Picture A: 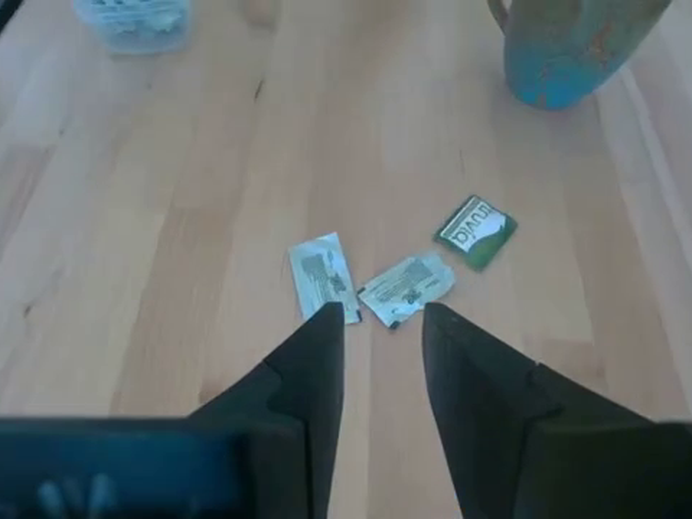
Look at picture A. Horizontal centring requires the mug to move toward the left.
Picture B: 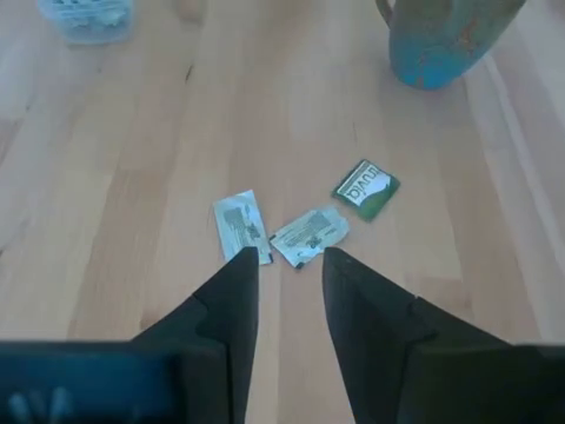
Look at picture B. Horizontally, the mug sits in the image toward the right.
